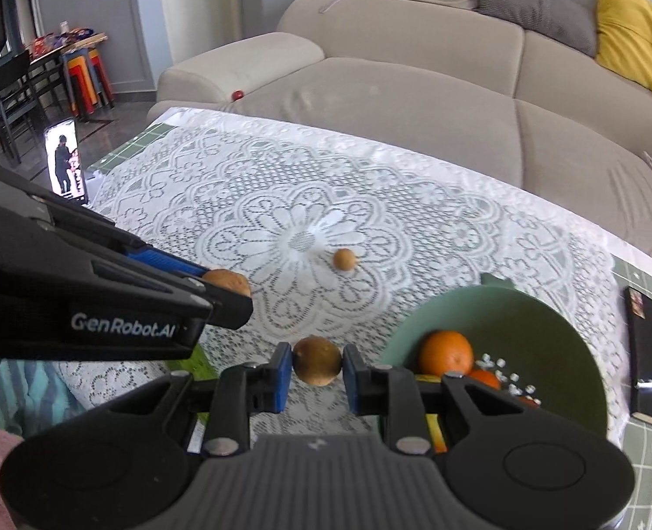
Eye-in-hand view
The spot at pixel <588, 179> is how far from the spot at pixel <200, 69> in cm? Answer in JSON.
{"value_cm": 105.5}
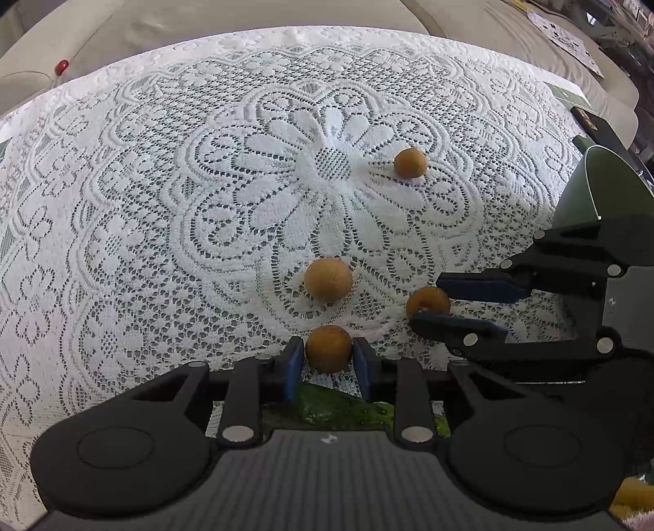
The spot at pixel <469, 144> is how far from the spot at pixel <491, 206> in cm? Answer in JSON.
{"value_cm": 7.2}
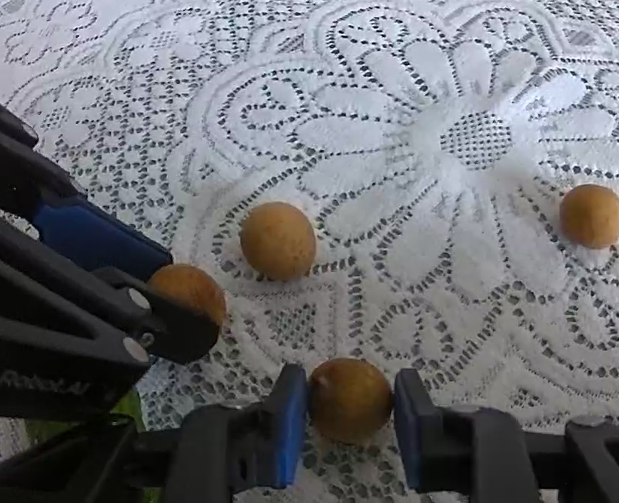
The spot at pixel <528, 306> is how far from the spot at pixel <398, 73> in cm? Answer in JSON.
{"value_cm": 13.1}
